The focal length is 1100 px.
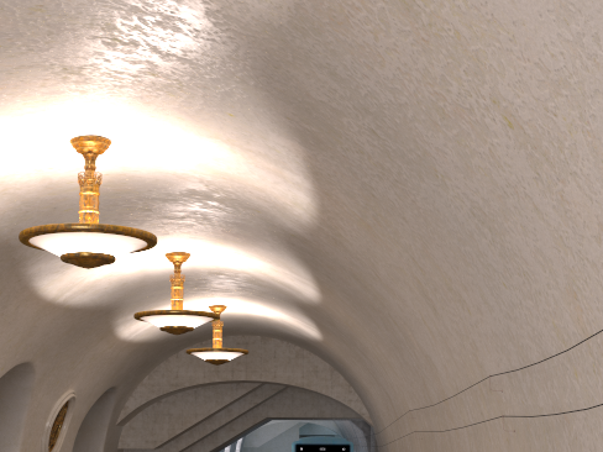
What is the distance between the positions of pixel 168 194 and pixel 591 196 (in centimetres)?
671

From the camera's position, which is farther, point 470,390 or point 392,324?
point 392,324

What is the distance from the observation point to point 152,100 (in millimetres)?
7032

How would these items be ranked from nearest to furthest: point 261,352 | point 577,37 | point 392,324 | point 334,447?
point 577,37 < point 392,324 < point 261,352 < point 334,447

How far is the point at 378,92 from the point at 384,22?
74cm

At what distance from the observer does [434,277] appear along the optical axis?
6.64m

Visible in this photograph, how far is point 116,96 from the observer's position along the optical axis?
7.08m

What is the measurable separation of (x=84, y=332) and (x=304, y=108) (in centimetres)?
1031

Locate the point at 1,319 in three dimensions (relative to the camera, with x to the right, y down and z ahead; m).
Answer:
(-3.38, 1.04, 12.14)

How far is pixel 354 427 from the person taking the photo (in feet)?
112

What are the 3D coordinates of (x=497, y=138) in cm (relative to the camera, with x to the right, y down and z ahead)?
(69, -30, 395)

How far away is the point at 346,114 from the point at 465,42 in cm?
188

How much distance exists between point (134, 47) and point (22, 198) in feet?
11.7

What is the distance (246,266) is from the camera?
43.2 feet

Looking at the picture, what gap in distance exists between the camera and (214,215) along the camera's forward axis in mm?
10436

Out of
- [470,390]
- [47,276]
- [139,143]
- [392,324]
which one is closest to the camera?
[470,390]

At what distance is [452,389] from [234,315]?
10829 mm

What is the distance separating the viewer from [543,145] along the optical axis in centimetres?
358

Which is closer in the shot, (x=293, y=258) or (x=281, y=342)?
(x=293, y=258)

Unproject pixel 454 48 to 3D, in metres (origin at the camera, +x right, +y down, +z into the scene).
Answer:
(0.50, -0.58, 3.72)

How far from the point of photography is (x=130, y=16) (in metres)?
5.62

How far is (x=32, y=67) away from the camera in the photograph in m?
6.56

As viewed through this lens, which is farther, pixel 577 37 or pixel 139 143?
pixel 139 143
